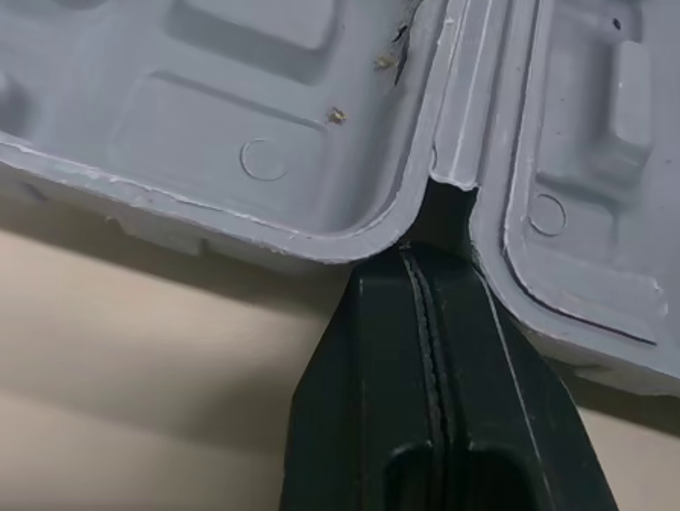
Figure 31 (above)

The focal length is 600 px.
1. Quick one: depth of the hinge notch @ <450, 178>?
~8.4cm.
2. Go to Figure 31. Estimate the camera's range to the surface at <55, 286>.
~8.9cm.
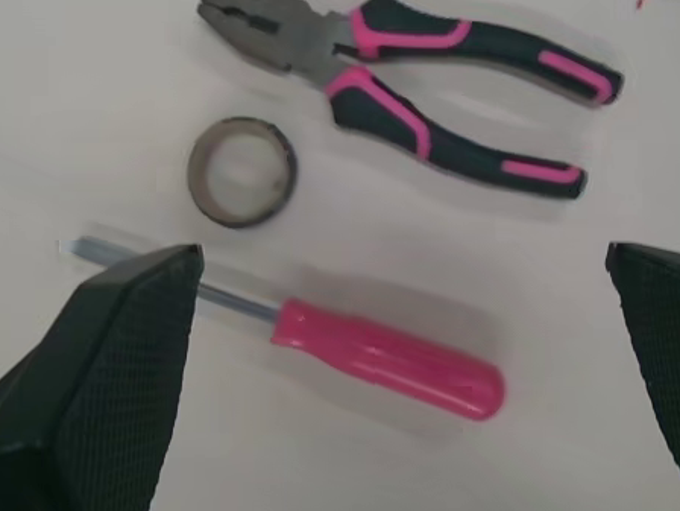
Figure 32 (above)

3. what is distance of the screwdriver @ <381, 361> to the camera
~20.8cm.
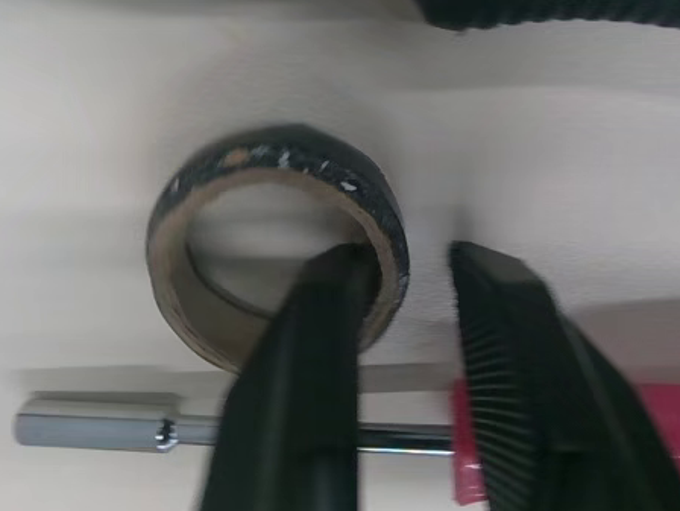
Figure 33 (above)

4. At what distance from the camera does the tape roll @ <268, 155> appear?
~7.8cm.
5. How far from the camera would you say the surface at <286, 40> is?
~8.0cm.
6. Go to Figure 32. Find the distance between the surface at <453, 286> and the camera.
~22.0cm.
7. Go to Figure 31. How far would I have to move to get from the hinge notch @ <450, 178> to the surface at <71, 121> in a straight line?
~6.0cm.
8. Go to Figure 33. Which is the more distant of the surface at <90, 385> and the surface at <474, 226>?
The surface at <90, 385>.
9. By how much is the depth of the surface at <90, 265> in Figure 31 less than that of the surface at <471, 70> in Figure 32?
12.1cm.
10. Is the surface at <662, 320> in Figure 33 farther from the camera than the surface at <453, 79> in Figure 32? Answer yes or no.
No.
